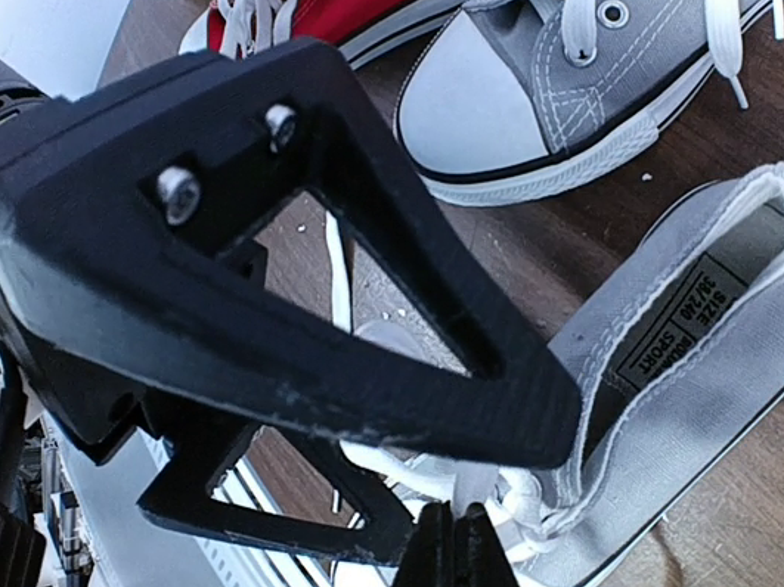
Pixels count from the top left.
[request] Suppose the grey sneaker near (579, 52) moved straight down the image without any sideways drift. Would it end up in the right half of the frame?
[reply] Yes
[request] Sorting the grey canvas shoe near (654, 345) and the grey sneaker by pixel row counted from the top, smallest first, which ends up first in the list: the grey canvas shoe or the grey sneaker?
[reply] The grey sneaker
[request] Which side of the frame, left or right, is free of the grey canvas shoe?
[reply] Left
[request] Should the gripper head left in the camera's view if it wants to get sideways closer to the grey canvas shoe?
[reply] No
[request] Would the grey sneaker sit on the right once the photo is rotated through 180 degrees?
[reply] No
